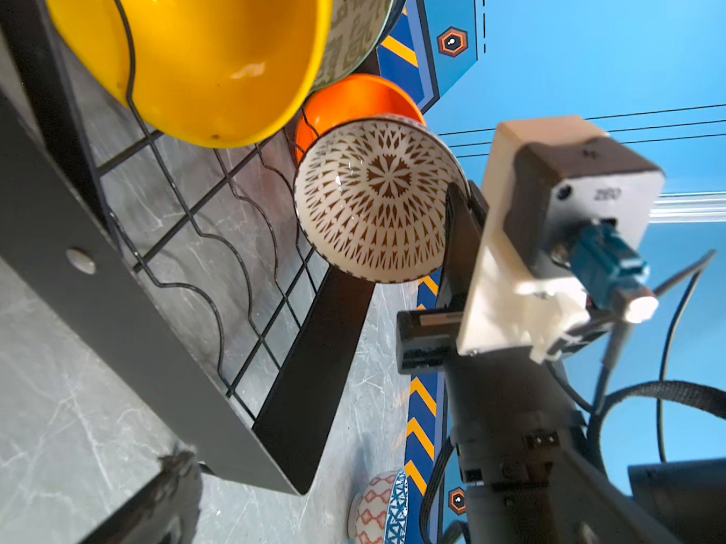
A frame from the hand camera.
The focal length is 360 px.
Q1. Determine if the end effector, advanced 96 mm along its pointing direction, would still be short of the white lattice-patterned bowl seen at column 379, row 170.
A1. yes

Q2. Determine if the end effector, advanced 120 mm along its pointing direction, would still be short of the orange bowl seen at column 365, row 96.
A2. yes

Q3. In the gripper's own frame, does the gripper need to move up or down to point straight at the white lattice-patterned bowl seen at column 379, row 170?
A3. up

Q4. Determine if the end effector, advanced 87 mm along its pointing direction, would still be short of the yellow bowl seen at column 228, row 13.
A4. yes

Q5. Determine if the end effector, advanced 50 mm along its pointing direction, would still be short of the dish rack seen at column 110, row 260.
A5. no

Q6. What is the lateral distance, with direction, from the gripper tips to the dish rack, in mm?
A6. left: 72

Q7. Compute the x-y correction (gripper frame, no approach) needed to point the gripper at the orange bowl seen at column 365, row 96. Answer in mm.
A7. left: 7, up: 72

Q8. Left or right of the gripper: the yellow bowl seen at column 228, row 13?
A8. left

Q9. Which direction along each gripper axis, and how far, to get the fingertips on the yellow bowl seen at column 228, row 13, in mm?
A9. left: 60, up: 108, forward: 117

